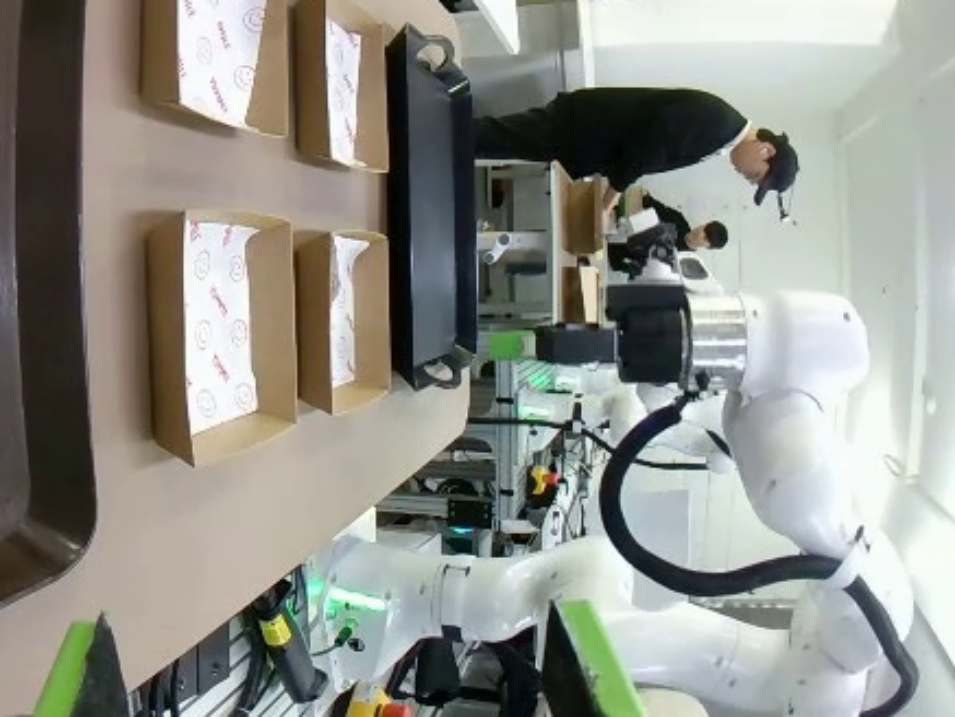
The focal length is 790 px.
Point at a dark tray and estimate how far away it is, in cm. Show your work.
Position in the image: (433, 224)
Endpoints: (429, 37), (435, 383)
Span in the image = √((435 − 429)² + (383 − 37)²) = 346 px
Physical span ≈ 41.3 cm
Distance = focal length × physical span / span in the image = 790 × 41.3 / 346 = 94.3 cm
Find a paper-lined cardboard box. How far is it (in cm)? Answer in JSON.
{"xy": [215, 46], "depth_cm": 48.3}
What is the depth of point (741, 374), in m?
0.616
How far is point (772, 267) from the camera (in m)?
3.814
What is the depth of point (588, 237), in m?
2.305
